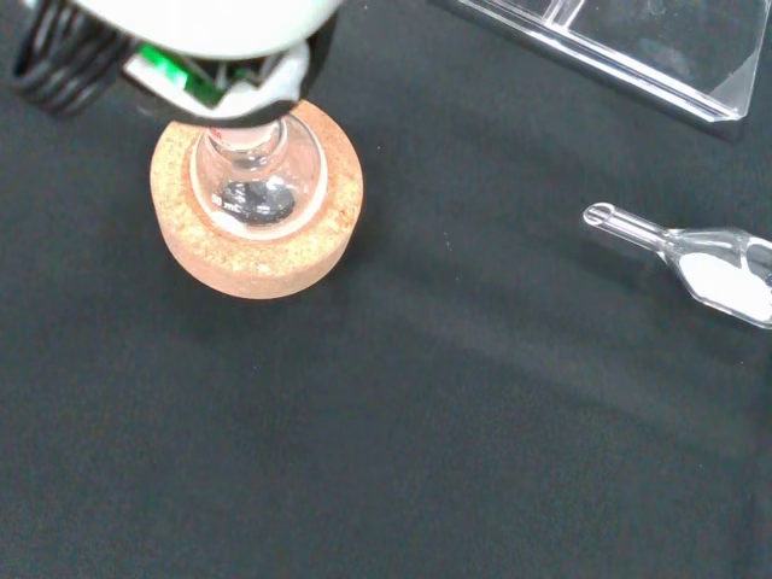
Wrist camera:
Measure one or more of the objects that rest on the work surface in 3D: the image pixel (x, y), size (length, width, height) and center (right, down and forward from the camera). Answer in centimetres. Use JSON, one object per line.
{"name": "cork ring stand", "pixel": [229, 264], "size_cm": [7.7, 6.7, 3.2], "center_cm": [-4.9, -3.1, 29.0]}

